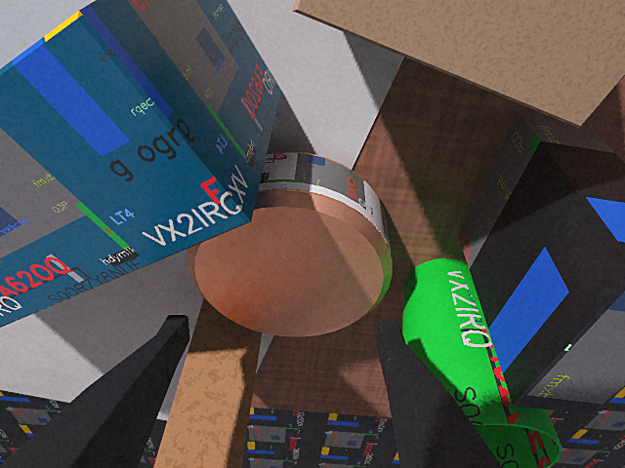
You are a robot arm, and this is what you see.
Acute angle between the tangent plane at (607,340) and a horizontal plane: 0 degrees
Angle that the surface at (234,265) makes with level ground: 0 degrees
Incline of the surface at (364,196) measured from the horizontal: 90 degrees
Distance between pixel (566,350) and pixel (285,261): 9.8 centimeters
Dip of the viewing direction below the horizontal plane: 49 degrees
